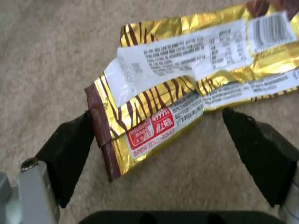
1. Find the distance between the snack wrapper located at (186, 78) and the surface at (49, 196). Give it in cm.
approx 10.5 centimeters
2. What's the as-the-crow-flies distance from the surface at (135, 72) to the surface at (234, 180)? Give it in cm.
Close to 9.5 centimeters.
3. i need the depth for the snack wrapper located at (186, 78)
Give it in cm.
That's 12.3 centimeters.
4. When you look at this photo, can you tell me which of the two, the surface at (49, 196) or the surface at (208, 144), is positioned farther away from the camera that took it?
The surface at (208, 144) is the farther one.
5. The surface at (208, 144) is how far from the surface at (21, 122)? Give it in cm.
About 17.2 centimeters apart.
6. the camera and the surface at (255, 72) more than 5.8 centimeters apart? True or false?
true
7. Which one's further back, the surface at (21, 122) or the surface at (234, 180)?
The surface at (21, 122) is farther.
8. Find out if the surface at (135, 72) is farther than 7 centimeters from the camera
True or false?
true
